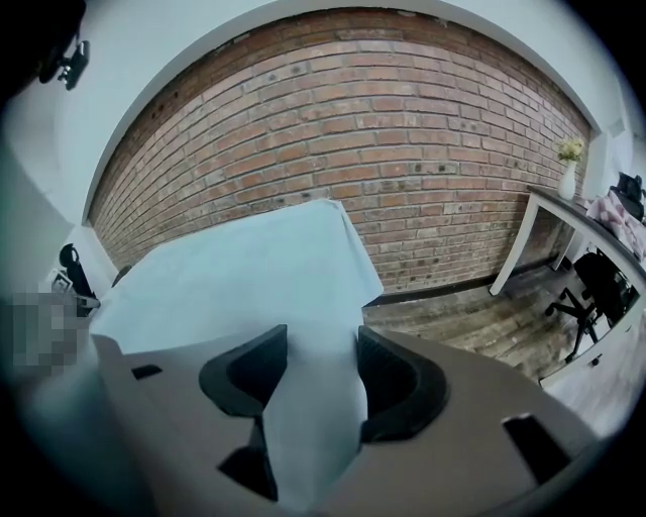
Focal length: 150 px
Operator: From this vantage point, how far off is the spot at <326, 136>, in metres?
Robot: 0.456
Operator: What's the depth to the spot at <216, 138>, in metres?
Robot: 0.449
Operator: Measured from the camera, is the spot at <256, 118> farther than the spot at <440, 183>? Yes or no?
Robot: No.
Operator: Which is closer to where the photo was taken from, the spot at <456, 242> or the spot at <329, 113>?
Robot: spot at <329, 113>
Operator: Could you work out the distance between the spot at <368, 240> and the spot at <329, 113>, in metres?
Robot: 0.534
